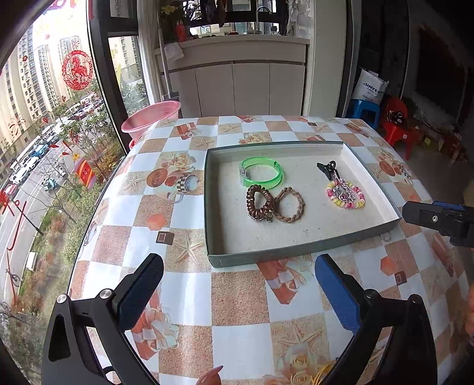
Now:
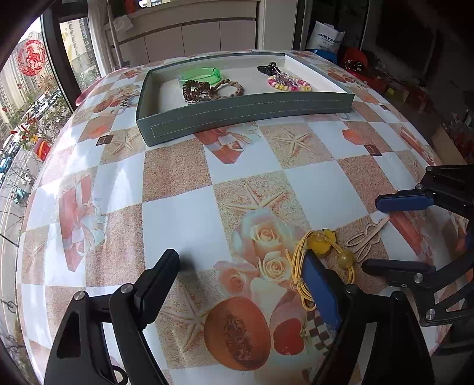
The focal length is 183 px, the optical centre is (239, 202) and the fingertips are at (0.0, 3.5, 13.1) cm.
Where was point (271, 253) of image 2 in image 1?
[300, 372]
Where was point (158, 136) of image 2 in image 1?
[225, 265]
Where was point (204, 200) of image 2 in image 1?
[262, 333]
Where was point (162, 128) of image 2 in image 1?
[230, 261]
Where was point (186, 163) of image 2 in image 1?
[250, 298]
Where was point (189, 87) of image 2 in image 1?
[253, 197]
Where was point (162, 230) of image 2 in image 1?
[228, 351]
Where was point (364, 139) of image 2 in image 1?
[396, 267]
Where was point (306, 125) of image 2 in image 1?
[352, 258]
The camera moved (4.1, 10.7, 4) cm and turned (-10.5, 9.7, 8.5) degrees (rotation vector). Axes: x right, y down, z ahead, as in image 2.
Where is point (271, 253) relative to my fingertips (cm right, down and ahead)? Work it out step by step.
Match in image 1: (300, 372)
Lens distortion: too large to triangulate
Depth ≈ 12.1 cm
Right of the camera ≈ 2.3 cm
Down from the camera ≈ 3.5 cm
Offset = (right, down, depth) - fingertips = (2.3, 3.5, 12.1) - (0.0, 3.5, 13.1) = (2.3, 0.0, -1.0) cm
Between the fingers? maybe
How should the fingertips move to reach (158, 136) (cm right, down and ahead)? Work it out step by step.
Match in image 1: (225, 265)
Lens distortion: too large to triangulate
Depth ≈ 16.9 cm
Right of the camera ≈ -8.4 cm
Down from the camera ≈ -6.9 cm
Offset = (right, down, depth) - fingertips = (-8.4, -6.9, 16.9) - (0.0, 3.5, 13.1) = (-8.4, -10.4, 3.8) cm
Between the fingers? no
